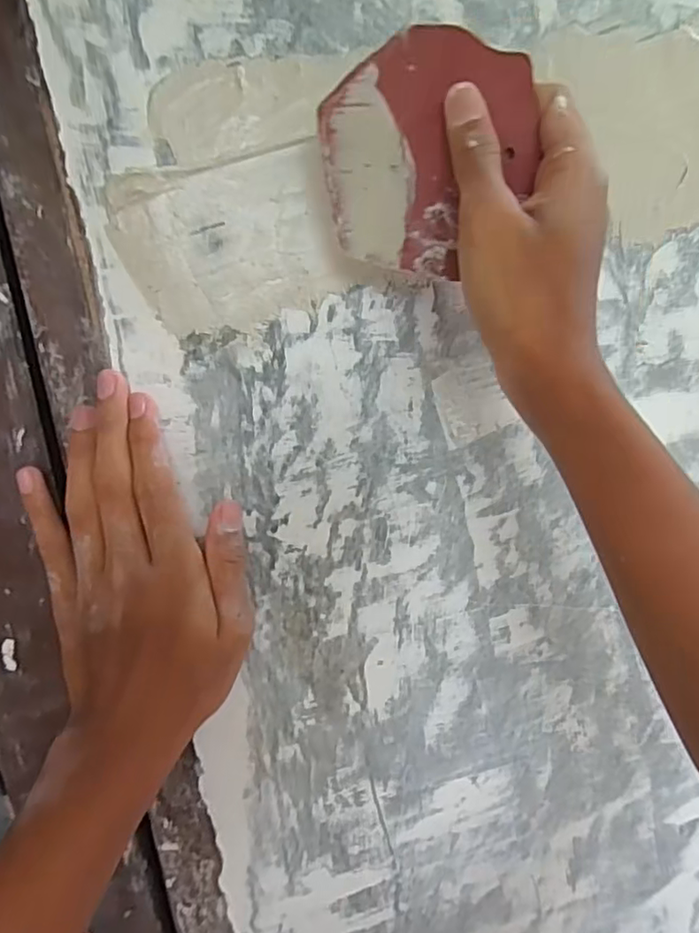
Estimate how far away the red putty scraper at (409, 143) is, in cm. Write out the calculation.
Edges: (427, 24), (427, 279)
Real size ≈ 11.3 cm
Size in the image = 279 - 24 = 255 px
Focal length ≈ 570 px
Depth = focal length × real size / size in the image = 570 × 11.3 / 255 = 25.3 cm
